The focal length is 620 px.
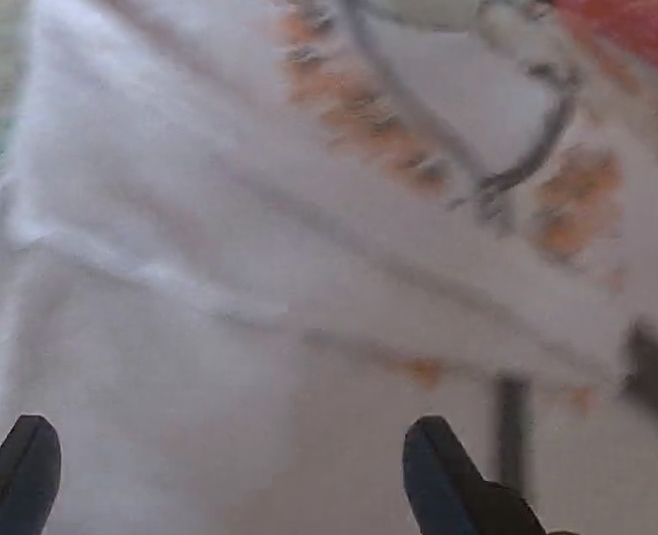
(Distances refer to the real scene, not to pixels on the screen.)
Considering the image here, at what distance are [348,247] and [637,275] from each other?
0.19 metres

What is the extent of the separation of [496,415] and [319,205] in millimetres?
116

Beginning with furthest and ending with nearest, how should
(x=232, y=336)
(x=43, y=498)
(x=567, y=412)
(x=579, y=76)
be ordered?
1. (x=579, y=76)
2. (x=567, y=412)
3. (x=232, y=336)
4. (x=43, y=498)

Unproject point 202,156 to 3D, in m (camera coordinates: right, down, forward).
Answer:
(-0.052, -0.046, 0.247)

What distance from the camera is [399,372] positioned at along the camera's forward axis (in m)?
0.24

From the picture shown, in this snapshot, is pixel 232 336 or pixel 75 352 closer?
pixel 75 352

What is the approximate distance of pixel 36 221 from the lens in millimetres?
191

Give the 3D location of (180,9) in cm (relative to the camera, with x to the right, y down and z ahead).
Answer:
(-8.0, -14.5, 31.7)

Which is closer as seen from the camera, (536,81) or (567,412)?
(567,412)

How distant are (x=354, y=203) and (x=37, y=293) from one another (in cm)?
14.2

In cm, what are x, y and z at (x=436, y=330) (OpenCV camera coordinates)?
(4.5, 2.6, 25.5)

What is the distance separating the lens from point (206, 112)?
25.8 centimetres

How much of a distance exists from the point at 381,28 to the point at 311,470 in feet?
0.95

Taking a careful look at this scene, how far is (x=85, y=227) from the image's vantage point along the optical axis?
0.20m

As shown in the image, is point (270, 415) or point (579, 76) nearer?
point (270, 415)

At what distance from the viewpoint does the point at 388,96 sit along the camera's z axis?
13.53 inches

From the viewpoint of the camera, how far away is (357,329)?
24.1 centimetres

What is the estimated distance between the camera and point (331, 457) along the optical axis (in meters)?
0.21

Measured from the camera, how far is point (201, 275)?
0.711 feet

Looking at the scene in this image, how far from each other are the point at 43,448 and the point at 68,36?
0.20m

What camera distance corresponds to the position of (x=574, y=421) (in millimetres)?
261

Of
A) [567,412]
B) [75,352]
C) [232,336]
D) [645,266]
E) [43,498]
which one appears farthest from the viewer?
[645,266]

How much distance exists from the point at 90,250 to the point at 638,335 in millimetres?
279
